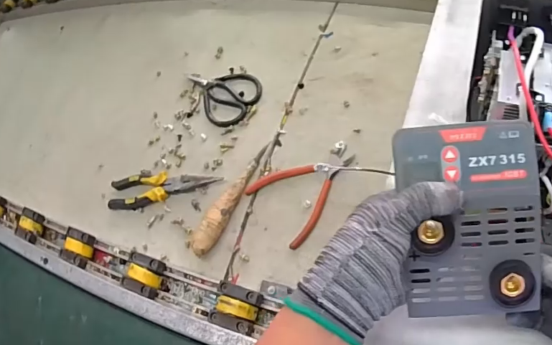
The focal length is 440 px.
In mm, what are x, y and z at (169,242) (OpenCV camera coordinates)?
(-154, 95, 612)

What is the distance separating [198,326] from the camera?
457 mm

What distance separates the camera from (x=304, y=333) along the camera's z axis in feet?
0.99

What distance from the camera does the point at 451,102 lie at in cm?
50.6

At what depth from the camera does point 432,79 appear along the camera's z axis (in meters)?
0.52

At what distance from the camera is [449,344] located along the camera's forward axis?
37.1 centimetres

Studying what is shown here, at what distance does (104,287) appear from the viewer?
1.706ft

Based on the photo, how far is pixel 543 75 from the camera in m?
0.33

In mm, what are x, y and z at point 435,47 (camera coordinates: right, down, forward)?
(203, -169, 541)

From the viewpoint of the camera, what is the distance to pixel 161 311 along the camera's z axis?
1.585ft

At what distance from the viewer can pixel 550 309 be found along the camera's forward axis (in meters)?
0.33
